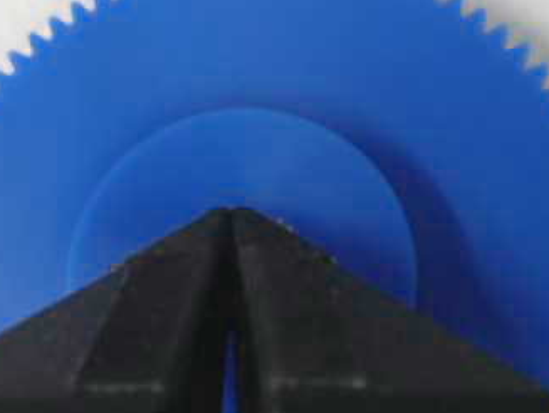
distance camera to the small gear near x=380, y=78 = 171 mm.
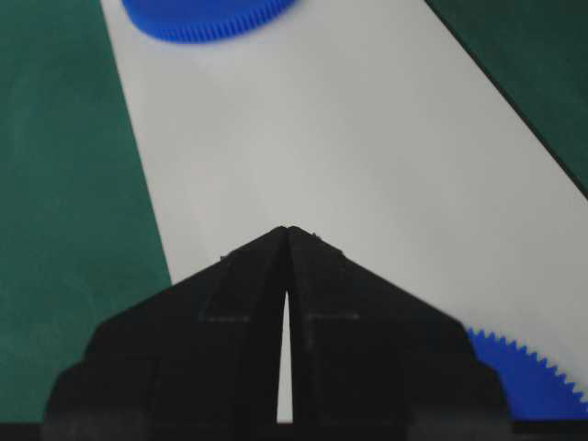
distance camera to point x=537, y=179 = 318 mm.
